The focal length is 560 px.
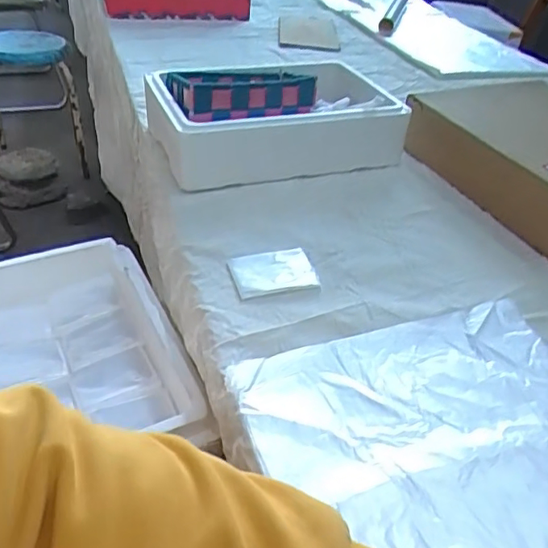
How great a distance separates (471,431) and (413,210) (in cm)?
32.0

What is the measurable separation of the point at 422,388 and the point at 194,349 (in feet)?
0.703

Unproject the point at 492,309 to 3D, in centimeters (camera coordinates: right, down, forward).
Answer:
(21.5, 3.4, 55.3)

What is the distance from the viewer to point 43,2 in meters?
1.904

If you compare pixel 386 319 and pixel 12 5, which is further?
pixel 12 5

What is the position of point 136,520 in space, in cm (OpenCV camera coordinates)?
(-6.1, 11.0, 25.1)

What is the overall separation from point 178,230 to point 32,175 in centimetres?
104.5

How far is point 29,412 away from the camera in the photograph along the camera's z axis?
0.844 ft

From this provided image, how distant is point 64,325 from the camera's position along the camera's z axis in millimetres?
675

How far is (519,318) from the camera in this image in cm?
55.3

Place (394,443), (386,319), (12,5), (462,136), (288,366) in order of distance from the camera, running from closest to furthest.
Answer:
(394,443), (288,366), (386,319), (462,136), (12,5)

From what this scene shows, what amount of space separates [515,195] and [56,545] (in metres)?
0.607

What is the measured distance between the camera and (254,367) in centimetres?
48.3

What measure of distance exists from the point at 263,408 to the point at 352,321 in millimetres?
137

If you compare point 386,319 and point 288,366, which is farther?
point 386,319

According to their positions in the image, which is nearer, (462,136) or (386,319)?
(386,319)

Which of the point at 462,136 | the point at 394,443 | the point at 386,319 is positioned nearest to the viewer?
the point at 394,443

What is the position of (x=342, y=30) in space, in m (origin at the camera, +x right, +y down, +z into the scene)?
(0.155, -0.548, 1.265)

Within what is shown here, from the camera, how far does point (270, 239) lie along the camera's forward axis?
63.0 centimetres

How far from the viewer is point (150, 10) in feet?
4.136

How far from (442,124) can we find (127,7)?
2.776 ft

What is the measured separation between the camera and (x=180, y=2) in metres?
1.249

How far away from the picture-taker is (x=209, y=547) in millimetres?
254
